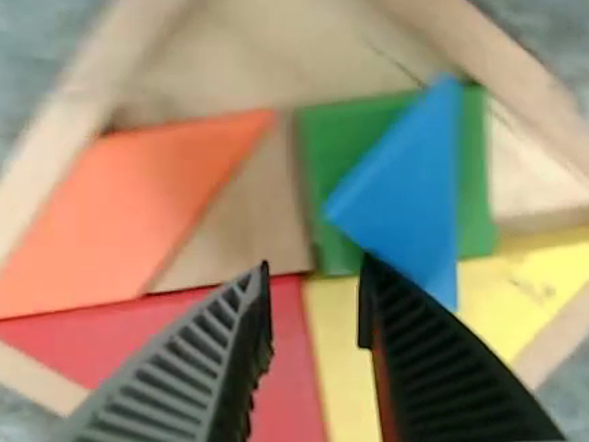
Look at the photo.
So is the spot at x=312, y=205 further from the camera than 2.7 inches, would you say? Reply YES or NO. YES
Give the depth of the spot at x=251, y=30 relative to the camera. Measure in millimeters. I'd say 118 millimeters.
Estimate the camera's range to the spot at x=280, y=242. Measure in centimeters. 12.8 centimeters, roughly.
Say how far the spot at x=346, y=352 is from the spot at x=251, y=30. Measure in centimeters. That's roughly 6.8 centimeters.
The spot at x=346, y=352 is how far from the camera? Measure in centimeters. Roughly 13.2 centimeters.
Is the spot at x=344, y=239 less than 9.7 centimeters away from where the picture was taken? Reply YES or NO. NO
